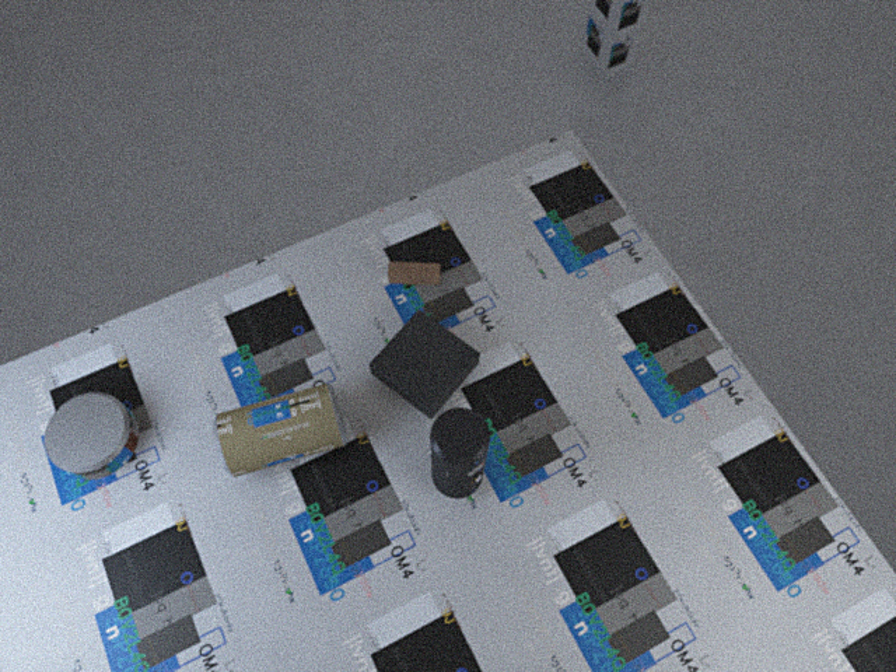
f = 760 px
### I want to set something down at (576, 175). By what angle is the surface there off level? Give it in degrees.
0 degrees

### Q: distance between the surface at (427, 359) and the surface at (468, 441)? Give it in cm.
17 centimetres

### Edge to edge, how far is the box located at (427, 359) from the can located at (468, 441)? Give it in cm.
4 centimetres

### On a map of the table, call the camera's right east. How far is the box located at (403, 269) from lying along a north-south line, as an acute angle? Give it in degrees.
89 degrees

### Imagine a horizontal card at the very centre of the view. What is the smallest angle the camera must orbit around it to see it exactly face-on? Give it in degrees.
25 degrees

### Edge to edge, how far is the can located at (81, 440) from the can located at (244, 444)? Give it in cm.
9 centimetres

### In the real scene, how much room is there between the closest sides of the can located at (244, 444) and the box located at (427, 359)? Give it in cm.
5 centimetres

